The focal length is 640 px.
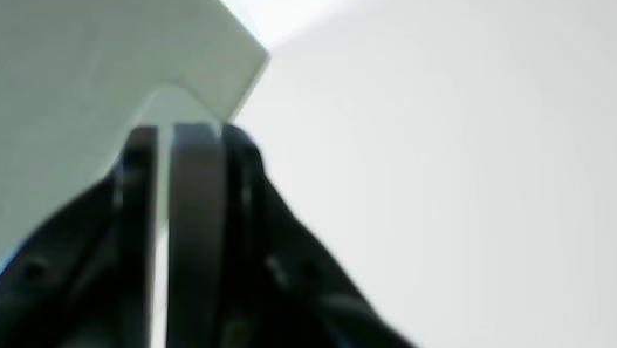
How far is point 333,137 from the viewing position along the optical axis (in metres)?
0.641

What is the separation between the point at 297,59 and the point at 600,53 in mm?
344

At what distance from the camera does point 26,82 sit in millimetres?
564

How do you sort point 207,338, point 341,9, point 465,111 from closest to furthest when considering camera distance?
point 207,338 → point 465,111 → point 341,9

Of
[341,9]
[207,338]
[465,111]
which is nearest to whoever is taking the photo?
[207,338]

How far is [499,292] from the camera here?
44.1 cm

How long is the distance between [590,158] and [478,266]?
101mm

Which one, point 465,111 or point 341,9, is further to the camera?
point 341,9

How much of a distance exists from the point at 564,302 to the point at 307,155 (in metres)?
0.298

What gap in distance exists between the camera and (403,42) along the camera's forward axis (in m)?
0.666

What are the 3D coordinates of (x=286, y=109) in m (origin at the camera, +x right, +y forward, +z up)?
(-0.028, 0.722, 0.071)

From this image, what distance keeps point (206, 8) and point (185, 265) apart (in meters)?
0.658

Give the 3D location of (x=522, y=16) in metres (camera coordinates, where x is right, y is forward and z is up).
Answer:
(0.174, 0.586, 0.131)

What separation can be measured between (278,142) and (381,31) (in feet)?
0.516

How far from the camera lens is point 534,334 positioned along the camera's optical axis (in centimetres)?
41.1

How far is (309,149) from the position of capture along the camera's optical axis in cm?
65.1

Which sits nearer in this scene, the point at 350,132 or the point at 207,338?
the point at 207,338

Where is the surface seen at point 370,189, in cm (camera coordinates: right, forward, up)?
(5.0, 57.0, -1.4)

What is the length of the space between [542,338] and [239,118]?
45.1cm

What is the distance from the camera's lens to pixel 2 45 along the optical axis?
548 millimetres

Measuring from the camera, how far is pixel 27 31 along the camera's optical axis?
564 mm

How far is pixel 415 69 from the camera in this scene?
63.1 centimetres
